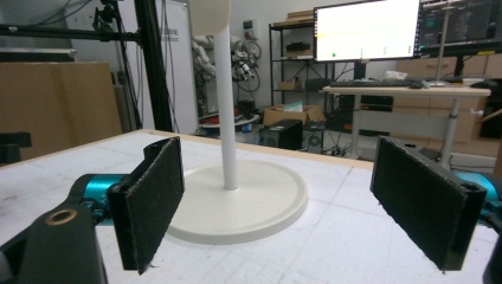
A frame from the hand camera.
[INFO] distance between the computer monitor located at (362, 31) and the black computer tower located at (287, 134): 83 centimetres.
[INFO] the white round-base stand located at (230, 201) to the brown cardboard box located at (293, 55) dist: 325 centimetres.
